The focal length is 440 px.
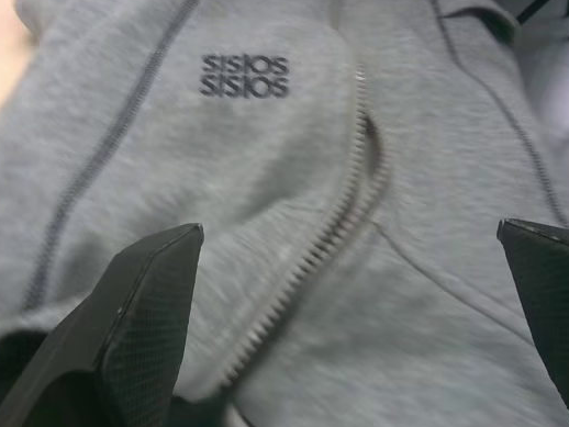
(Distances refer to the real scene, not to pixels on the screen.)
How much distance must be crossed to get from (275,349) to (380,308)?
4.3 cm

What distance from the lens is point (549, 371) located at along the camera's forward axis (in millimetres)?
82

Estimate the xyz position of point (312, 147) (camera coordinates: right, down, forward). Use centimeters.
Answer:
(1.2, -2.9, 18.7)

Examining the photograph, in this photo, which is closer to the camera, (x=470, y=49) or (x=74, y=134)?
(x=74, y=134)

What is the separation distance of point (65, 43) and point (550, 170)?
0.819ft

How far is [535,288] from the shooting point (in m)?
0.087

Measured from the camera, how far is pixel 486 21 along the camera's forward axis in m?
0.284

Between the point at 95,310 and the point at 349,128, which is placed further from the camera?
the point at 349,128

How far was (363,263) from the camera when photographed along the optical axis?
0.555ft

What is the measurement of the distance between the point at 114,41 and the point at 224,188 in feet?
0.335

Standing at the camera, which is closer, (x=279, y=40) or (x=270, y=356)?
(x=270, y=356)

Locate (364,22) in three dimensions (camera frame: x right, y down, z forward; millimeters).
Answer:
(48, -116, 257)

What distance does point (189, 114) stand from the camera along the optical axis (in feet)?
0.639

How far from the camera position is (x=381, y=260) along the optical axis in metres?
0.171

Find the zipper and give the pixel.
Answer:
(331, 238)

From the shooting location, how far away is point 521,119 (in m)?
0.227

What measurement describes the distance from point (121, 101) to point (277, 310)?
0.388 ft

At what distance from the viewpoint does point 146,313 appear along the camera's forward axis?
71mm
